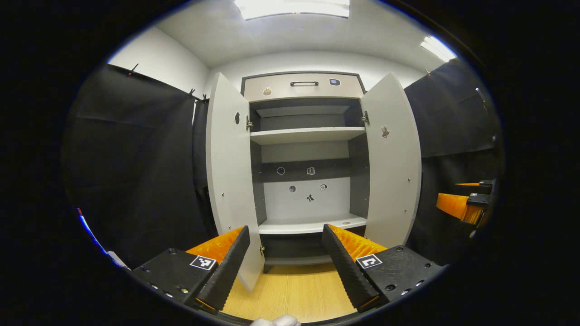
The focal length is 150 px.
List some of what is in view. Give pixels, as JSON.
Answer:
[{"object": "shoe cabinet", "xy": [308, 135]}]

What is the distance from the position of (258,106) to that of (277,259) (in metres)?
0.748

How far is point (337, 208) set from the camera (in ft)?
2.328

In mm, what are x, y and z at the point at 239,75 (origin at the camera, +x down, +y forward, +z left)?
(-1168, 1292, 549)

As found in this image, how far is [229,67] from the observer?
1.320 m

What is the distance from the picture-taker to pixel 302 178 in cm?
70.4

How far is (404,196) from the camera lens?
0.262m

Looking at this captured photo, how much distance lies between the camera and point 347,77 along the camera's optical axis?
0.417m

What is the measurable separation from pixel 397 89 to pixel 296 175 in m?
0.589

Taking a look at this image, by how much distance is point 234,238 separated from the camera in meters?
0.110

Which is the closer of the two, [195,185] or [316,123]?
[316,123]

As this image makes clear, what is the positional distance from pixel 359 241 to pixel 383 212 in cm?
36.5

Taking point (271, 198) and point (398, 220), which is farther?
point (271, 198)

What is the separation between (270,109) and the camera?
21.89 inches

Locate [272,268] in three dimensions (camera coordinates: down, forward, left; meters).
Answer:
(0.556, 0.516, 0.074)

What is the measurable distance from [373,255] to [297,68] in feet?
5.678

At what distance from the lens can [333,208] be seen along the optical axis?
70.9cm
